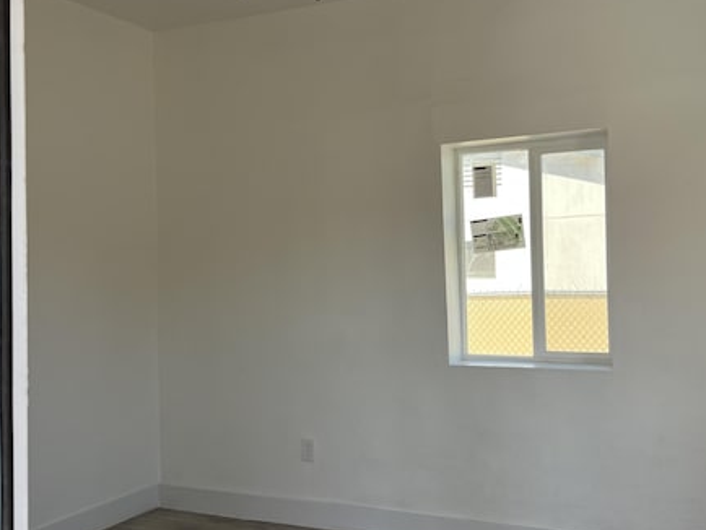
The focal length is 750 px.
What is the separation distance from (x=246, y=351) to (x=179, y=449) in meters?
0.73

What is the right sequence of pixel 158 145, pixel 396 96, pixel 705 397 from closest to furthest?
pixel 705 397, pixel 396 96, pixel 158 145

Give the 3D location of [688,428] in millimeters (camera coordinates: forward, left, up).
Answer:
(3058, -1425, -695)

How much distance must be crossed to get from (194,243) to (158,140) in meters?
0.64

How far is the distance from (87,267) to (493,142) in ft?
7.09

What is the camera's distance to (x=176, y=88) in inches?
170

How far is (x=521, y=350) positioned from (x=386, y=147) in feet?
3.94

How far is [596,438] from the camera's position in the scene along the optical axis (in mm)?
3253

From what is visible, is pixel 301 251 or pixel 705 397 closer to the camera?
pixel 705 397

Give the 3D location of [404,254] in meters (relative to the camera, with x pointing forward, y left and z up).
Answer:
(3.66, -0.25, 0.05)

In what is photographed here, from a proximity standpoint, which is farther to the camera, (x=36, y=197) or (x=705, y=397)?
(x=36, y=197)

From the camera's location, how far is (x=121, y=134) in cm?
418

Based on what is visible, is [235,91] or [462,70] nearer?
[462,70]

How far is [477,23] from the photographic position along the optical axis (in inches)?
137

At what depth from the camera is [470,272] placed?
3674 millimetres

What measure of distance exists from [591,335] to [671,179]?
80 cm

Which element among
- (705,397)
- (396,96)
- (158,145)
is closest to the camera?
(705,397)

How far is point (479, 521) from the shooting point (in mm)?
3501

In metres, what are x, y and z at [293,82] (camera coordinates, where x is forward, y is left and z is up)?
(3.96, 0.31, 0.96)

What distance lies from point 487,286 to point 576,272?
0.45 metres

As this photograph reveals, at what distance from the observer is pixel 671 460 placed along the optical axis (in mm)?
3095

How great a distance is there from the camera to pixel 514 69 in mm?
3398

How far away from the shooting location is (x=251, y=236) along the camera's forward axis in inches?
161
